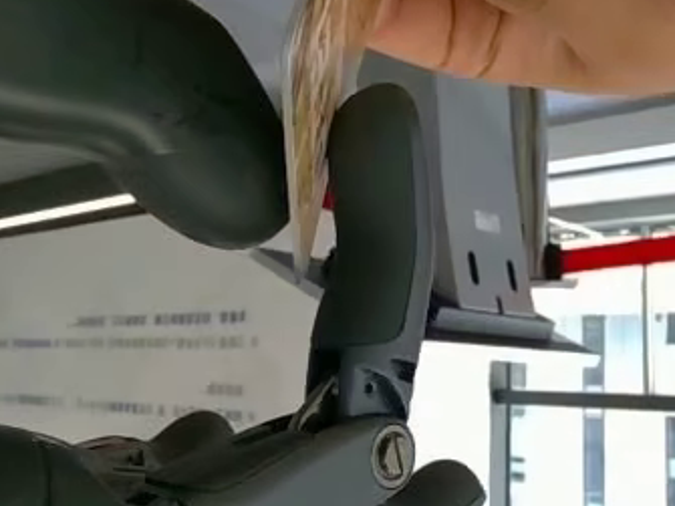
The point at (448, 210) is at a depth of 3.8 feet.
The scene depth at the point at (17, 357) is 14.5 feet.
Ranking the point at (31, 208) and the point at (490, 115) by depth, the farther comes out as the point at (31, 208).
Of the point at (121, 355) and the point at (474, 222), the more distant from the viewpoint is the point at (121, 355).
